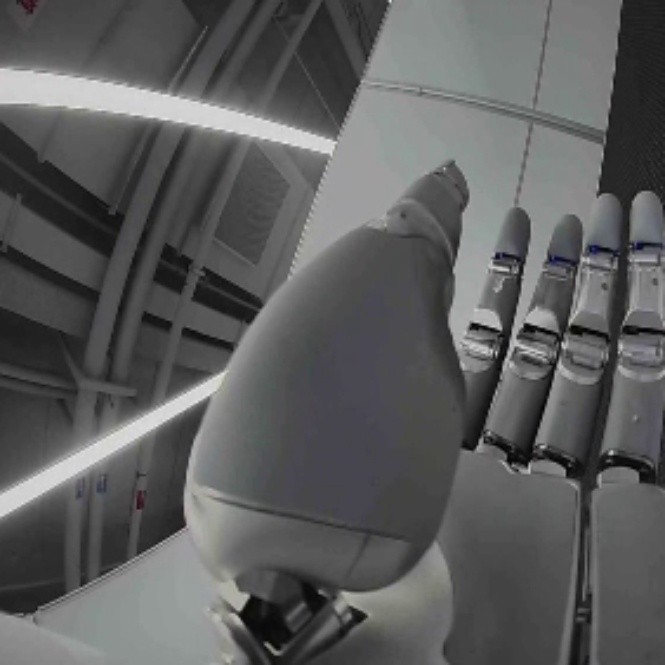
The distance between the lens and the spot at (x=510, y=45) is 94.5 centimeters.
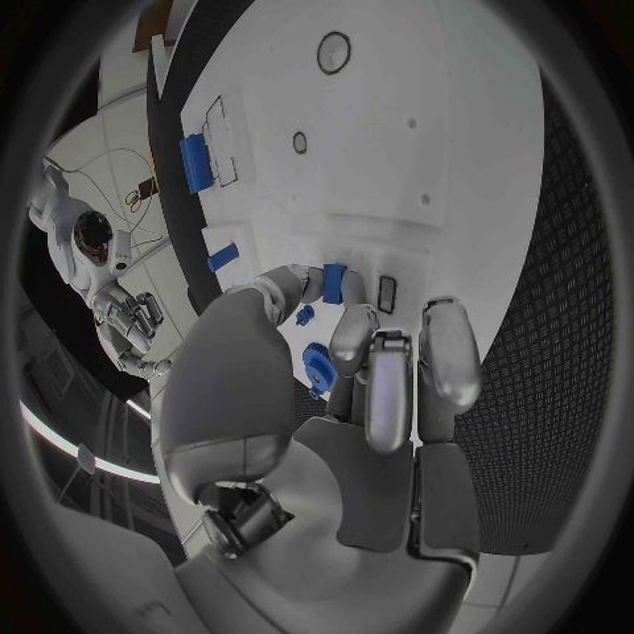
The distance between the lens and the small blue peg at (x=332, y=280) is 12.4 centimeters.
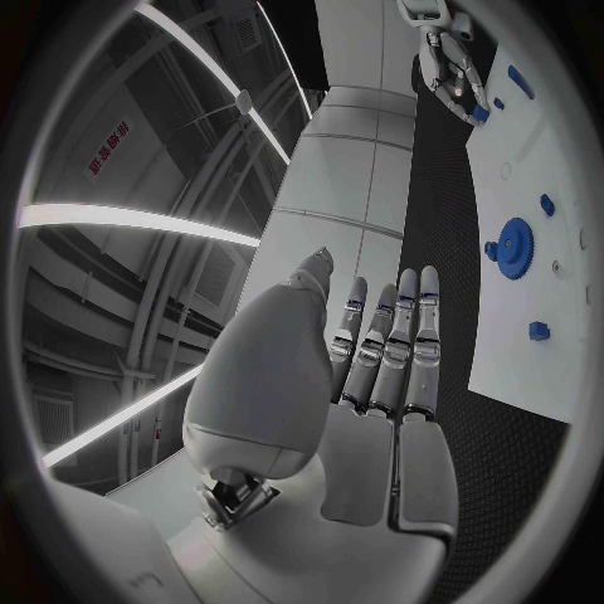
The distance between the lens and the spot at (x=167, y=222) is 99.2 centimeters.
